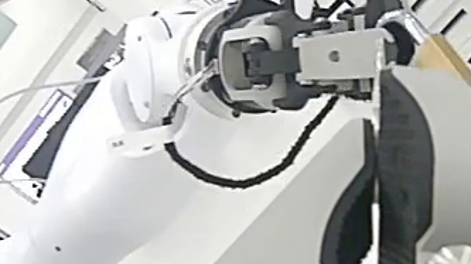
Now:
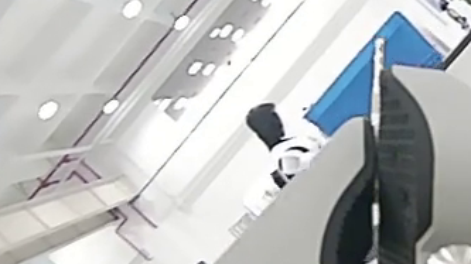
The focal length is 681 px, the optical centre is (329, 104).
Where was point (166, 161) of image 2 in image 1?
out of view
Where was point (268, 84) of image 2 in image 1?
out of view
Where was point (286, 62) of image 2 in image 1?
out of view
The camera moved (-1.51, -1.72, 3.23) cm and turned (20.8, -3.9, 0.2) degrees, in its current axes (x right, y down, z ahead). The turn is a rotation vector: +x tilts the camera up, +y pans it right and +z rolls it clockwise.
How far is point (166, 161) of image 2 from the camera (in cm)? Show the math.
In image 1: out of view, so can't triangulate
Depth by eye ≈ 726.1 cm
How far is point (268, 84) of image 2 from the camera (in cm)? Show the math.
In image 1: out of view, so can't triangulate
Depth by eye ≈ 698.1 cm
